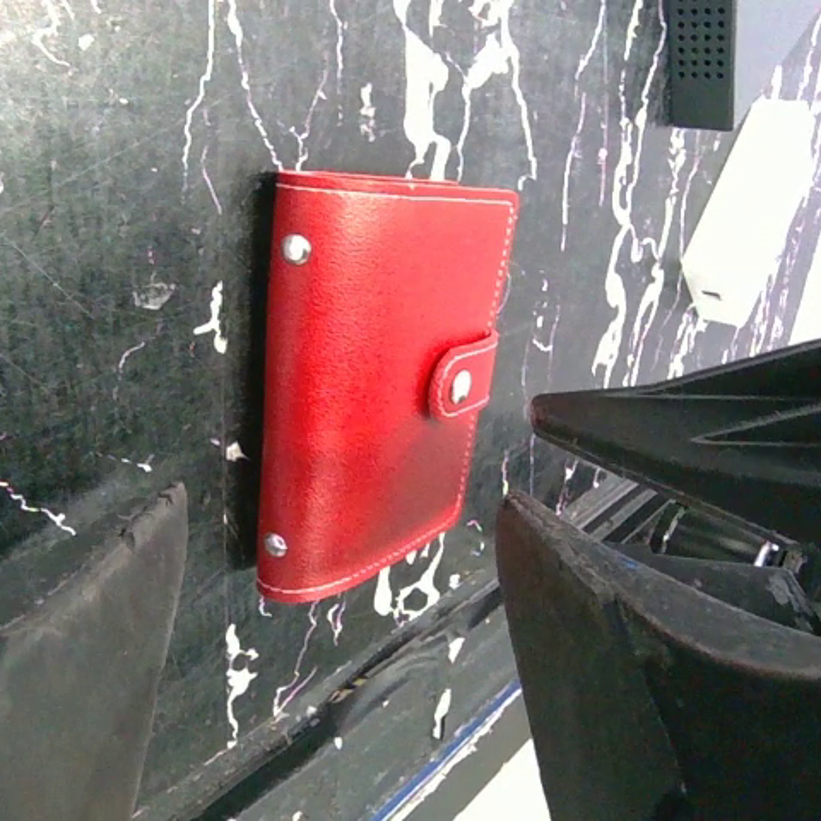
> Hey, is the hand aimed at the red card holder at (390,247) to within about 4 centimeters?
yes
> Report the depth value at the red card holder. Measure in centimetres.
about 17 centimeters
